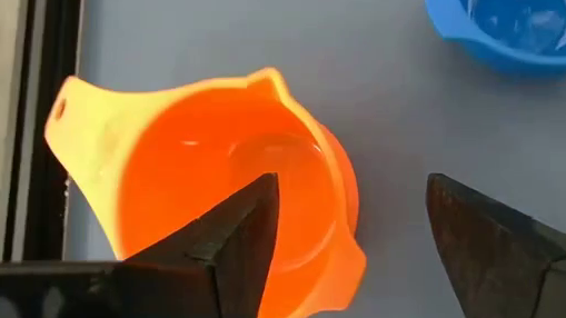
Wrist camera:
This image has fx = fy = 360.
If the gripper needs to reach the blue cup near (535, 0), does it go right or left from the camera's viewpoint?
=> Right.
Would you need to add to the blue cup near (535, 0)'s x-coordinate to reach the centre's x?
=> No.
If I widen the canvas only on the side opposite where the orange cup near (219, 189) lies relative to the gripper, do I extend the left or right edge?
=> Right.
